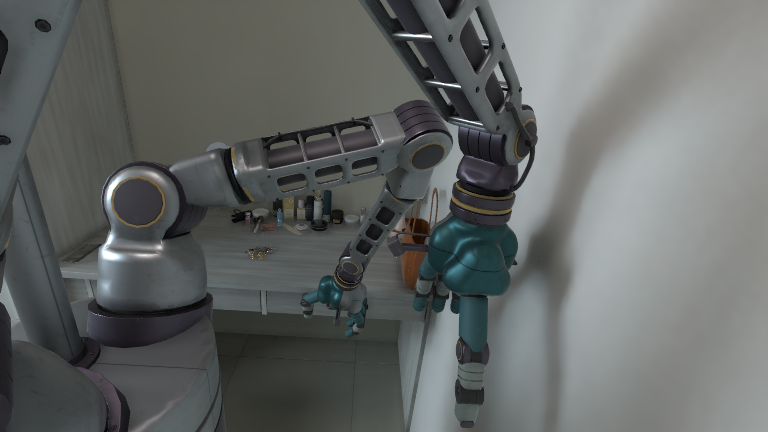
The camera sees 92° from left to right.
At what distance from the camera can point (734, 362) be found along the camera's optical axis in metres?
0.28

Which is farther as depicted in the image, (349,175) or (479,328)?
(349,175)

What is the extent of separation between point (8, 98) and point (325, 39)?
1468mm

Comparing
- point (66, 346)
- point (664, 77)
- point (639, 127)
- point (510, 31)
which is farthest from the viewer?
point (510, 31)

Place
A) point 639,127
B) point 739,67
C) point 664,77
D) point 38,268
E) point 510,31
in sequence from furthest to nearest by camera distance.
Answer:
point 510,31
point 38,268
point 639,127
point 664,77
point 739,67

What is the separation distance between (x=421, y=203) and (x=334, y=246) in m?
0.49

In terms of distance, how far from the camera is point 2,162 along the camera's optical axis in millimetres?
202

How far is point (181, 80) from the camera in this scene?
154.8 cm

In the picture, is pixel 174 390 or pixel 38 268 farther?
pixel 174 390

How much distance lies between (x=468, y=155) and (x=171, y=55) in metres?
1.53

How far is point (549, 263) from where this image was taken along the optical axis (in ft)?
1.83

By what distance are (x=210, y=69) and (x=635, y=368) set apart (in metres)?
1.69

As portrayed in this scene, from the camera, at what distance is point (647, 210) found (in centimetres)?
37.5

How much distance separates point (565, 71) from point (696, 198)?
1.012 ft

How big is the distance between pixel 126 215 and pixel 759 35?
2.498ft

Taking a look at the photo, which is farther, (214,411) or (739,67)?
(214,411)

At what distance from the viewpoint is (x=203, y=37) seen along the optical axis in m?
1.49

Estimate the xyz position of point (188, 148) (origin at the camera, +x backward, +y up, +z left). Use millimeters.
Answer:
(-1663, 303, 878)

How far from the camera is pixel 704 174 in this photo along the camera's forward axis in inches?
12.42

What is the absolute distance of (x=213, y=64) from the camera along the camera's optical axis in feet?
5.01

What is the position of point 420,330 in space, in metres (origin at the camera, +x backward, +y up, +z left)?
(-1.465, -0.453, -0.144)

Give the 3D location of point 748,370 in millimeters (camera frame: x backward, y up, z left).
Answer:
(-269, -112, -265)

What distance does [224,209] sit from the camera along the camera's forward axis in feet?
5.85
